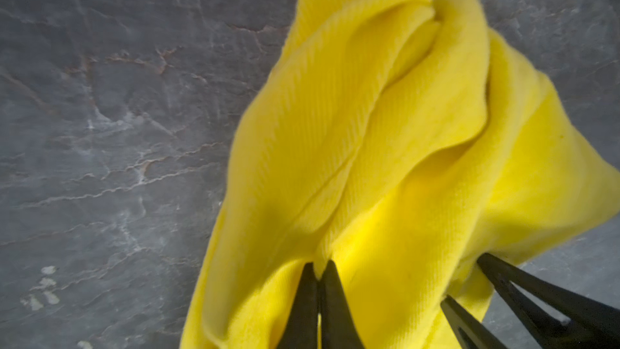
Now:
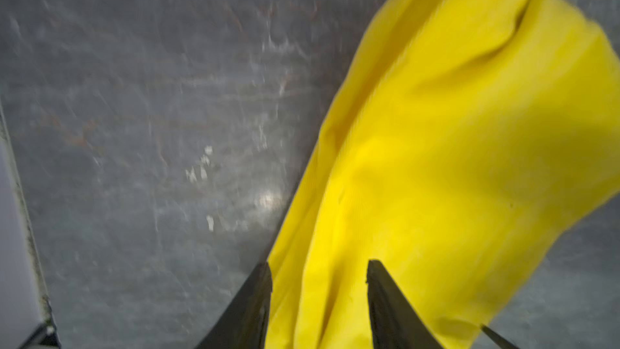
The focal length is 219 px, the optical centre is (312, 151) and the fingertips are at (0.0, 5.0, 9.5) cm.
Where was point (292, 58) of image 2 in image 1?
[146, 135]
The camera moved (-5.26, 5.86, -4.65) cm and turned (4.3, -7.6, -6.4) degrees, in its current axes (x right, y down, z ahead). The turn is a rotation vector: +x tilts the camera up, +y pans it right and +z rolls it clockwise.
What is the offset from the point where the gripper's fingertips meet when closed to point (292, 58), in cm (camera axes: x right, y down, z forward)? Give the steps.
In image 1: (146, 135)
Lens distortion: small
With the camera's turn undone = (146, 135) rotated by (-4.3, 7.6, 6.4) degrees = (190, 137)
Shift in x = 190 - 292 = -102 px
Pixels from centre = 190 - 312 = -122 px
Depth = (focal length × move right - pixels from centre × move ahead) / shift = (219 × (-5.26) - (-122) × (-4.65)) / (-102) = (-1151.94 - 567.3) / (-102) = -1719.24 / (-102) = 16.9 cm
Right of the camera ≈ -1.5 cm
Down from the camera ≈ -6.7 cm
Offset = (right, down, depth) - fingertips = (-1.5, -6.7, 16.9) - (0.0, 5.0, 9.5) = (-1.5, -11.7, 7.4) cm
If I closed now, would that point be between the fingertips? no
